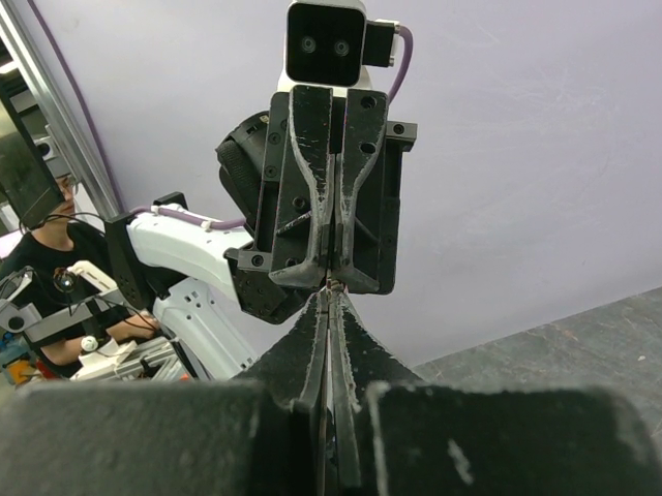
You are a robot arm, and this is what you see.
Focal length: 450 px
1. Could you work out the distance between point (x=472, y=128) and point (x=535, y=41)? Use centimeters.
15.4 cm
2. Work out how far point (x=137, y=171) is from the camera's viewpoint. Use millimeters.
781 mm
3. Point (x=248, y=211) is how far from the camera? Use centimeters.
33.4 cm
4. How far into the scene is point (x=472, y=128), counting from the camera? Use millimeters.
720 mm
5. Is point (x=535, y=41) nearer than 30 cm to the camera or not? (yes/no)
no
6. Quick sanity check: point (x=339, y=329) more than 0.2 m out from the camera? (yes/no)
no
